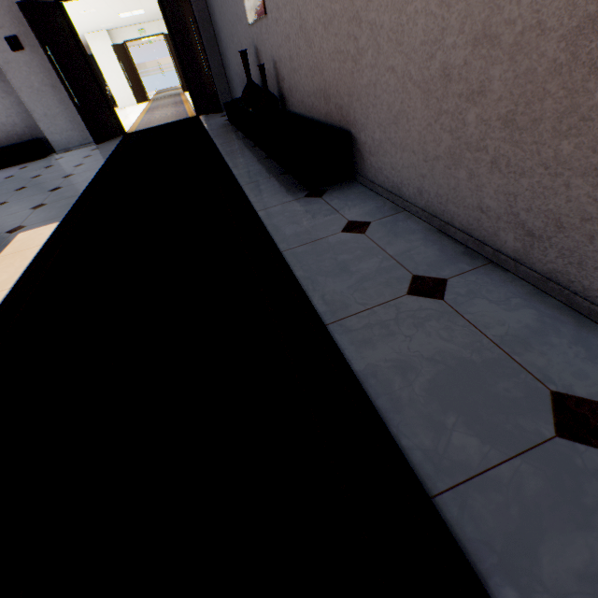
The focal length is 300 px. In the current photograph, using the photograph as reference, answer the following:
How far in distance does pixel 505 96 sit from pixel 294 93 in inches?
110

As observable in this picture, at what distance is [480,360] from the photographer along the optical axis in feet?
3.68

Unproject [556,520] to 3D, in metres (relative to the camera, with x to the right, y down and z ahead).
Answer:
(0.65, 0.56, 0.75)

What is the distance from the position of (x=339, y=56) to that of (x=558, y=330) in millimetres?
2340

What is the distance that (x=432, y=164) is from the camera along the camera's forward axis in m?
1.72

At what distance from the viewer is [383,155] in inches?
84.7

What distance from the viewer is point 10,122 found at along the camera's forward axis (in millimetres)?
6848

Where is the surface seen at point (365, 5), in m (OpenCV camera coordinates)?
(0.40, -1.76, 1.79)

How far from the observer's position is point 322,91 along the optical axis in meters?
2.71

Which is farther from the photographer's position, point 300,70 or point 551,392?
point 300,70

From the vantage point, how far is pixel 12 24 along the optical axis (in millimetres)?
5793

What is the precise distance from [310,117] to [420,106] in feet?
6.03

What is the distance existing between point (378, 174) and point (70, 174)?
5426mm

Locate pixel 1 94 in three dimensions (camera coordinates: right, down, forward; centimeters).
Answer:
(-652, -447, 655)

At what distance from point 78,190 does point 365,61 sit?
4.12m

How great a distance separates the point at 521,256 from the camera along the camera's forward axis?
4.52 ft

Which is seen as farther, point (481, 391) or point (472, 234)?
point (472, 234)

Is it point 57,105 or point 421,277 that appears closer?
point 421,277

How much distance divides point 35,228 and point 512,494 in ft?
14.3

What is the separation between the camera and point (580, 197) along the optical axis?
1075mm

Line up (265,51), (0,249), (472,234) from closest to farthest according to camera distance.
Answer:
1. (472,234)
2. (0,249)
3. (265,51)

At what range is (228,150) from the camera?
4.37m

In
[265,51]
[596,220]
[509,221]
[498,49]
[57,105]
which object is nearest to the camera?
[596,220]
